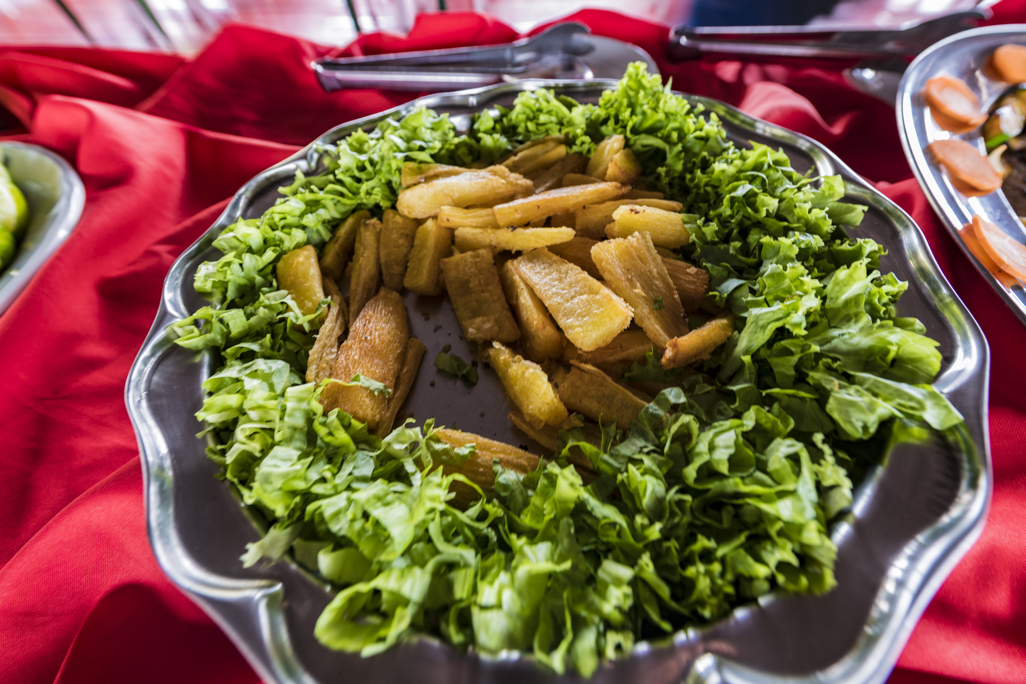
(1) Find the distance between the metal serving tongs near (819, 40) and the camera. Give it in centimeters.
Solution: About 43.7 cm from the camera.
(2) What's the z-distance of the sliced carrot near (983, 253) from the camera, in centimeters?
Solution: It's 29.8 cm away.
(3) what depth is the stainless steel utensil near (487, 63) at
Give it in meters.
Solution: Somewhere near 0.441 m.
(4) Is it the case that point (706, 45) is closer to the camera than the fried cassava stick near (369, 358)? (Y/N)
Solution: N
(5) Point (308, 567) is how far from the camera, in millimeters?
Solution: It's about 197 mm away.
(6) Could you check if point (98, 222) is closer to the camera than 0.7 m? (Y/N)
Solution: Y
